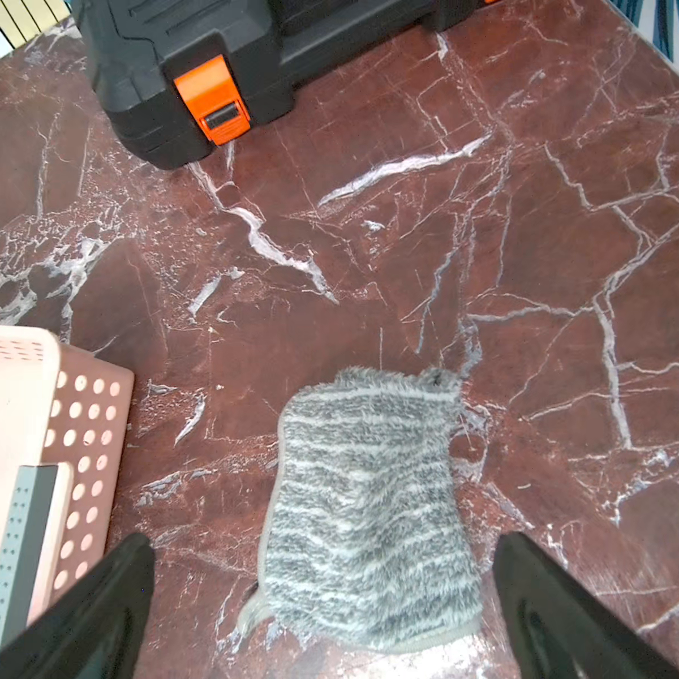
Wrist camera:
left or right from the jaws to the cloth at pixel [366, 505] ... right
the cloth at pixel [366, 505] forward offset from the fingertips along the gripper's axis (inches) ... 2.8
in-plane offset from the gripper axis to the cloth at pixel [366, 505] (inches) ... right: 0.8 / down: 2.6
